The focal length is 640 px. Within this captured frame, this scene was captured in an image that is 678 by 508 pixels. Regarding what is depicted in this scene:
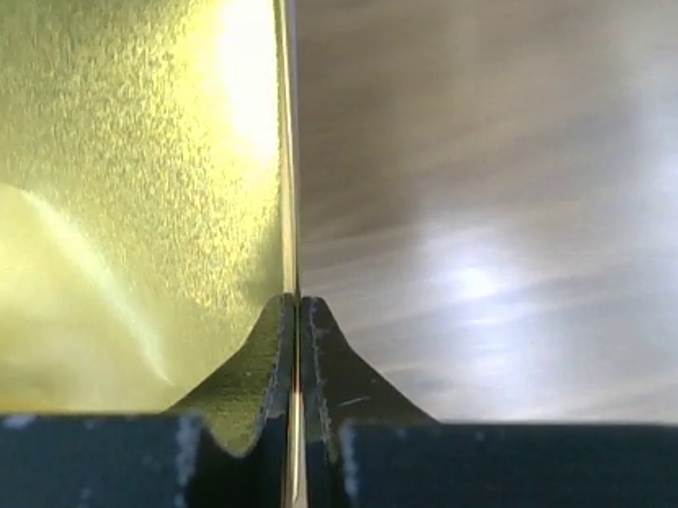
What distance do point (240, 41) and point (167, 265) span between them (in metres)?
0.061

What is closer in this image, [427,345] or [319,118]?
[319,118]

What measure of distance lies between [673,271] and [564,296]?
0.121 feet

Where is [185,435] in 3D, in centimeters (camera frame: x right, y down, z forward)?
(-0.9, 1.1, 3.7)

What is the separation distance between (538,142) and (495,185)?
0.021 m

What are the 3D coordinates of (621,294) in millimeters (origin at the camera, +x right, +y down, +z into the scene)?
(101, 15, 235)

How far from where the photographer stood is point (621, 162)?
218mm

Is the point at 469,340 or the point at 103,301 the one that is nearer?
the point at 103,301

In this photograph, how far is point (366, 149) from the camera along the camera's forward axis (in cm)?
24.1

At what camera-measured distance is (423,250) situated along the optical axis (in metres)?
0.250

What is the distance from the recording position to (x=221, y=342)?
0.551ft

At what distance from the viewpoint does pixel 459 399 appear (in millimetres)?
271

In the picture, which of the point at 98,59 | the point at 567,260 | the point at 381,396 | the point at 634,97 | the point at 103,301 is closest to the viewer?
the point at 381,396

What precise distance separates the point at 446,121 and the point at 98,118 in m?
0.125

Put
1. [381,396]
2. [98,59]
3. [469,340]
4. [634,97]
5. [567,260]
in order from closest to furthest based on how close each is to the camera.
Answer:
[381,396], [98,59], [634,97], [567,260], [469,340]

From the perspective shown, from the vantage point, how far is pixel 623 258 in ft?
0.755

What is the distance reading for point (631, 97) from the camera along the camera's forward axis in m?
0.210

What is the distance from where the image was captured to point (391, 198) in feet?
0.807

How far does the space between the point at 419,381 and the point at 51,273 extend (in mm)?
158

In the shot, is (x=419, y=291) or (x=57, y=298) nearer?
(x=57, y=298)

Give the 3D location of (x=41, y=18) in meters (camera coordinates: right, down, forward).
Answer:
(-0.068, -0.054, 0.141)

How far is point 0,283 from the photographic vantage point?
0.590ft

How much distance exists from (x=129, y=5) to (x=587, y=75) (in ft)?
0.483
